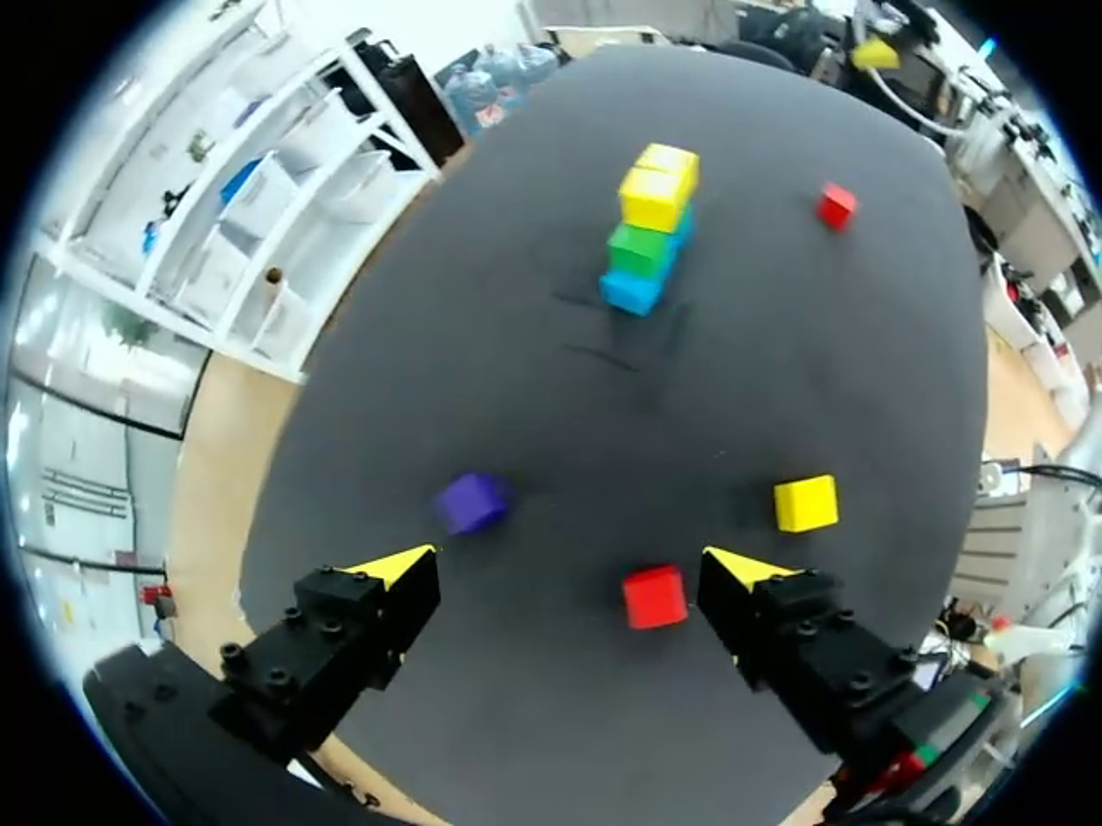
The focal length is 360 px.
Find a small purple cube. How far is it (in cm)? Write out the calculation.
Position in the image: (472, 503)
Endpoints: (459, 476), (482, 526)
Span in the image = √((482 − 459)² + (526 − 476)²) = 55 px
Real span ≈ 3.6 cm
Distance = focal length × real span ÷ span in the image = 360 × 3.6 ÷ 55 = 23.6 cm
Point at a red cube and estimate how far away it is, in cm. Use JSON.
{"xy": [651, 592], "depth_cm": 19.0}
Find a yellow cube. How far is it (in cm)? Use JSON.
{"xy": [810, 499], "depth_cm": 18.0}
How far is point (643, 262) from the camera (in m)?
0.218
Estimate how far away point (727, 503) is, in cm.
21.9
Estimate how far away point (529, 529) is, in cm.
24.5
